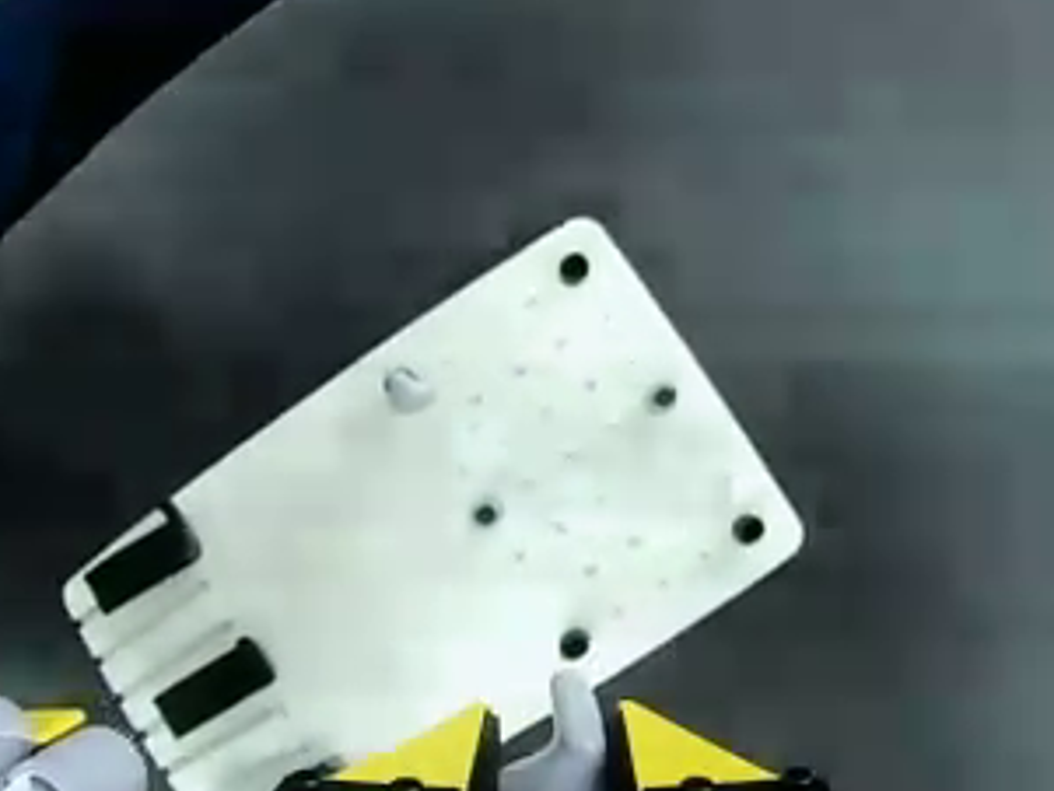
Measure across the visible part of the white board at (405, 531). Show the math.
Real size ≈ 15.8 cm
Edge pixels: (316, 396), (533, 723)
Size in pixels = sqrt((533 - 316)^2 + (723 - 396)^2) = 392 px
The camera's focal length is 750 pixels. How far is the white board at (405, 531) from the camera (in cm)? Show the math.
Distance from the camera = focal length * real size / size in pixels = 750 * 15.8 / 392 = 30.2 cm
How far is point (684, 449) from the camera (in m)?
0.29
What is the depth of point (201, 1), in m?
0.57
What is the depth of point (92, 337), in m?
0.30
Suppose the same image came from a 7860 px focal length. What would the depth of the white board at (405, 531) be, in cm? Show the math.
Distance from the camera = focal length * real size / size in pixels = 7860 * 15.8 / 392 = 316.8 cm
